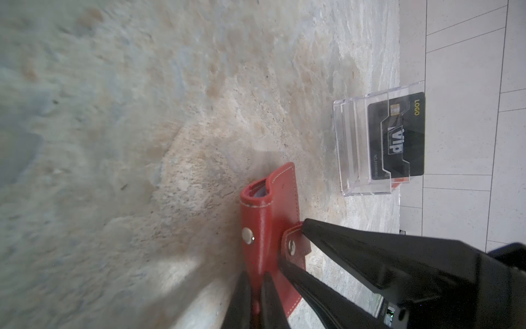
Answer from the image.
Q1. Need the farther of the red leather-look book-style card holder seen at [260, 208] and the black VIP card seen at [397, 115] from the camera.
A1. the black VIP card

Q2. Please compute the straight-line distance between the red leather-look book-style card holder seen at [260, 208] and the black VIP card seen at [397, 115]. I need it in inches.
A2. 8.1 inches

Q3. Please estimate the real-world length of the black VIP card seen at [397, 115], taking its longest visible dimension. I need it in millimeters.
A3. 84 millimeters

